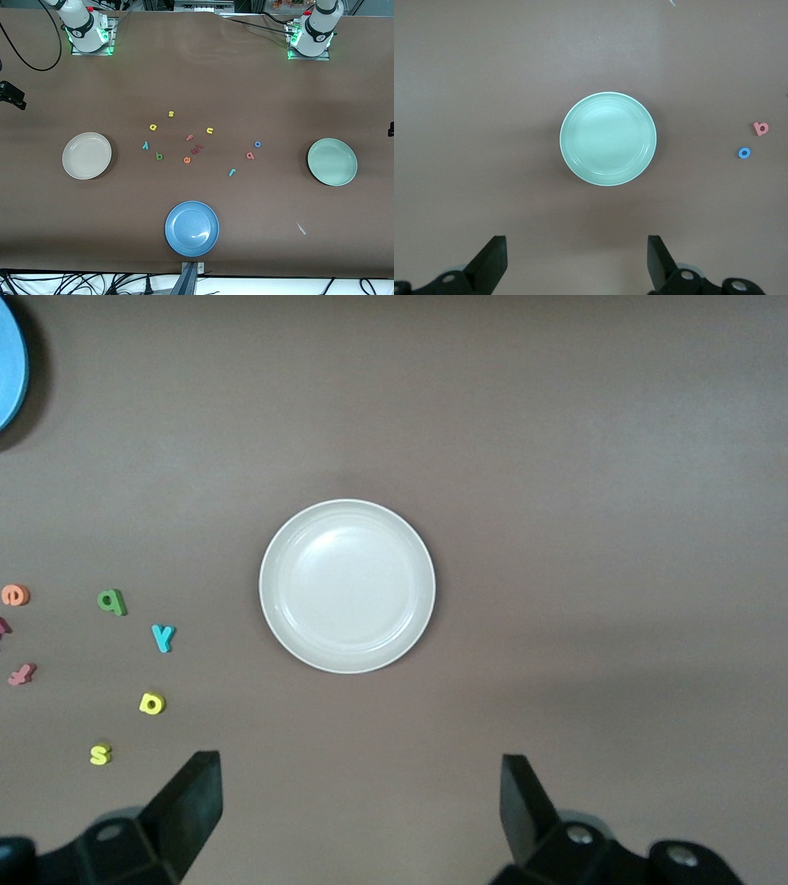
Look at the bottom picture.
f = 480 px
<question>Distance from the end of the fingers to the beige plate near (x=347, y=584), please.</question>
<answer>15.8in</answer>
